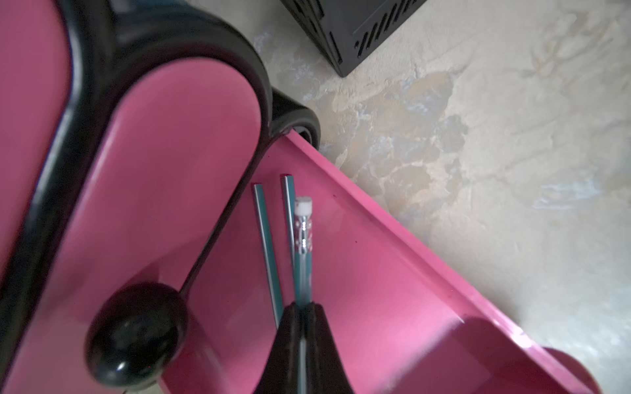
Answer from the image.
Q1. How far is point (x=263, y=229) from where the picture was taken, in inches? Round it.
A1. 6 in

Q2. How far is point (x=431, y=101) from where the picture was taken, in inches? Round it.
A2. 5 in

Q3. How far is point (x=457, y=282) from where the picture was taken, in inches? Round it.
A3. 3 in

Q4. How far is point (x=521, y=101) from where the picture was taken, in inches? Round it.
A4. 4 in

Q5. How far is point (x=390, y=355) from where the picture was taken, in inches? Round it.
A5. 5 in

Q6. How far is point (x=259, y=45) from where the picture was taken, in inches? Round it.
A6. 7 in

